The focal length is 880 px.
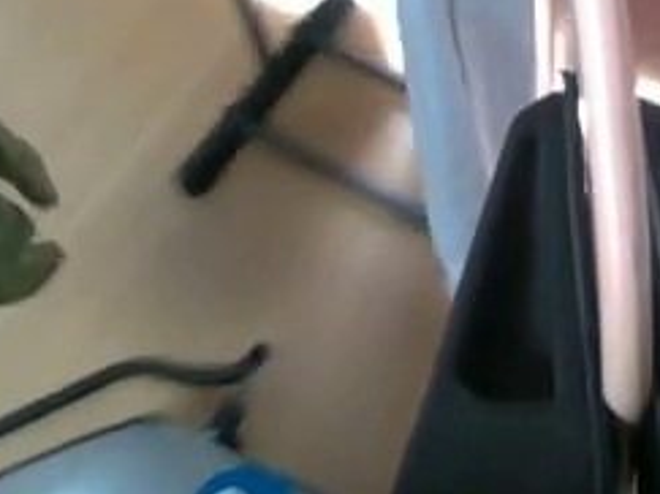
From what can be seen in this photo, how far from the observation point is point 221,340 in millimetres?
1139

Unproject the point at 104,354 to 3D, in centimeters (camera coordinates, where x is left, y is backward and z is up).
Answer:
(25.8, -116.2, -12.4)

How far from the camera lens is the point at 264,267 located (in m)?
1.157

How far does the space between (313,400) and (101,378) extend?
9.95 inches

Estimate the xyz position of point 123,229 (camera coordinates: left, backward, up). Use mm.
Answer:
(251, -1207, 26)

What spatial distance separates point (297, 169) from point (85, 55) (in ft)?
1.141

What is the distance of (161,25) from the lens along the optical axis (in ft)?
4.222

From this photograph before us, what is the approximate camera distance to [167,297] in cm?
116.9

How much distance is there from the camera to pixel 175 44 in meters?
1.274

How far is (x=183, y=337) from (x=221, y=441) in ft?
0.445

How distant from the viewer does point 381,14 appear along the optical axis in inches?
48.06

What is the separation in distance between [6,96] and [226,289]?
0.422 metres

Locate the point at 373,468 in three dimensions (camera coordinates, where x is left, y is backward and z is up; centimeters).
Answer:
(-5.4, -105.3, -25.1)

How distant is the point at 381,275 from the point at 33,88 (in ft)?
1.795

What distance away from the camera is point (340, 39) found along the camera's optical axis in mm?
1219

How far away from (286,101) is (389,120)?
141 mm

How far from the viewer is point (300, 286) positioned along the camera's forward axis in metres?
1.141

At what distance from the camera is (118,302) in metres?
1.179
